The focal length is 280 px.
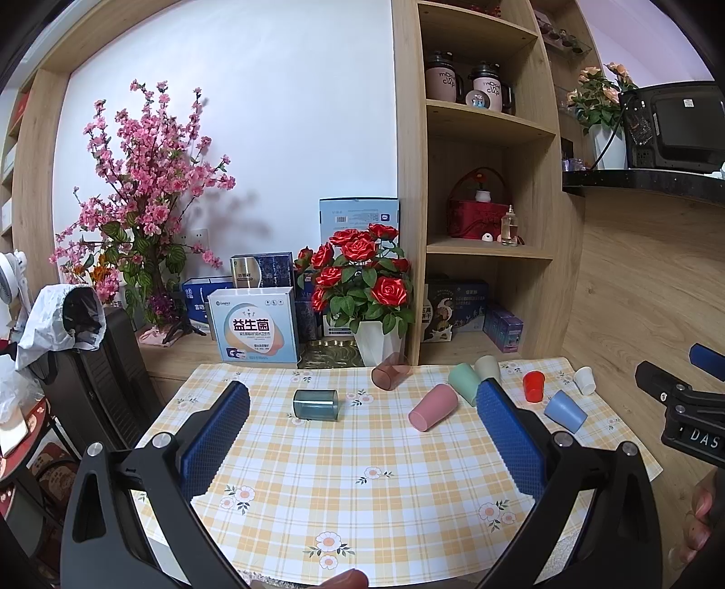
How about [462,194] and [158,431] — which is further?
[462,194]

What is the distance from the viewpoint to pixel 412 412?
547 millimetres

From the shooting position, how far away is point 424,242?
2.163 feet

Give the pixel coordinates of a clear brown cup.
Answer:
(391, 377)

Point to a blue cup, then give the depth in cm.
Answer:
(565, 411), 48.0 cm

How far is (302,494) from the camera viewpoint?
39.4 cm

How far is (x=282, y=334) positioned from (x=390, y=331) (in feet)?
1.172

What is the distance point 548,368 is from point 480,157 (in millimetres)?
783

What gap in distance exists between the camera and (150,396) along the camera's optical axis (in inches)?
28.94

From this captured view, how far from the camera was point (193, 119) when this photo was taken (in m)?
0.823

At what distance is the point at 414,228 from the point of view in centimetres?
70.3

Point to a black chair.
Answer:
(91,363)

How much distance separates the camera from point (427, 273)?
41.06 inches

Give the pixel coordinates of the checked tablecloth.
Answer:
[363,480]

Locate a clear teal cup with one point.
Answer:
[316, 404]

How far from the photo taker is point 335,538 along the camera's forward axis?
0.313 metres

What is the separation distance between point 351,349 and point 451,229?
21.27 inches

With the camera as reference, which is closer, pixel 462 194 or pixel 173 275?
pixel 462 194

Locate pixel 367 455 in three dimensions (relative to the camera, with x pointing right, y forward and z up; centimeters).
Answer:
(1.3, 48.9, -30.4)

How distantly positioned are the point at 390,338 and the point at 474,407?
28.9 cm

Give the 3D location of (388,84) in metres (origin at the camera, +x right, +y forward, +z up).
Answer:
(0.102, 0.824, 0.827)

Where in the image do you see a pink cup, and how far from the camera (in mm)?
(433, 407), 549 mm

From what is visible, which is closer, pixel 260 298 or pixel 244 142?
pixel 260 298
